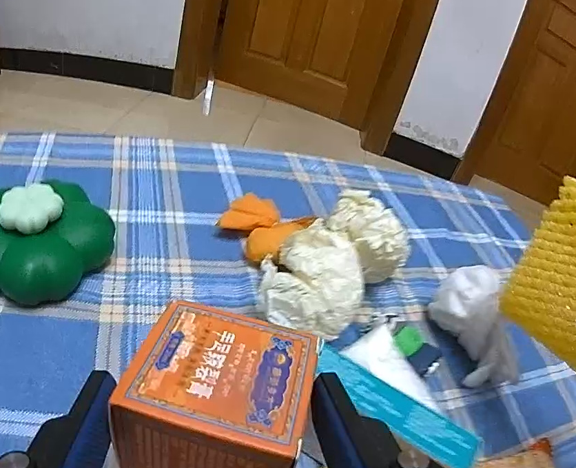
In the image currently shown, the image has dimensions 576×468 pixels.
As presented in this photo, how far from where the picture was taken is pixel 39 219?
195 mm

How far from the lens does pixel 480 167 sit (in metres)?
2.048

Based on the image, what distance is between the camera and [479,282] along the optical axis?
25.1 cm

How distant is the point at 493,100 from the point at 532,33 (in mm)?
374

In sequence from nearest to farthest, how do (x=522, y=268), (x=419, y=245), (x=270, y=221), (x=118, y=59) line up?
(x=522, y=268), (x=270, y=221), (x=419, y=245), (x=118, y=59)

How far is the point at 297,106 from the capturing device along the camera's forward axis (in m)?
2.062

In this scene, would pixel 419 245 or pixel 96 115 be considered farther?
pixel 96 115

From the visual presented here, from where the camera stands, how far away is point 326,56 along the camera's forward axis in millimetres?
1892

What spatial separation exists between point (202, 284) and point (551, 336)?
0.192m

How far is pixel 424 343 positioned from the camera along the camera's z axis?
0.231 m

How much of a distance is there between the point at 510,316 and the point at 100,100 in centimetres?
181.5

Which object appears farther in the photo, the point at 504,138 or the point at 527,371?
the point at 504,138

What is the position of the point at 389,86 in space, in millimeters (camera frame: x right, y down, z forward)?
(444, -623, 1694)

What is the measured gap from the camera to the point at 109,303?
0.210 m

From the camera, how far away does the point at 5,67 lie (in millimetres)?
1745

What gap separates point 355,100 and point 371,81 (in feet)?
0.400

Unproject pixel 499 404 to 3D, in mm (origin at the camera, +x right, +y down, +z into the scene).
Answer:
(139, 102, 230)

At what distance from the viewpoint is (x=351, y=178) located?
392 mm

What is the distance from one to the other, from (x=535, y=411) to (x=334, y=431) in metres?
0.226

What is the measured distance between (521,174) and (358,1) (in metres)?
1.231

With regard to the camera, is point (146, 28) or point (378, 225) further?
point (146, 28)

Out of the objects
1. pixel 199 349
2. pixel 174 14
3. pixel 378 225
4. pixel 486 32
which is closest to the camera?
pixel 199 349

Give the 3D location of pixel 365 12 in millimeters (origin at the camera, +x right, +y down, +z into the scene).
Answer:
(379, -995, 1708)
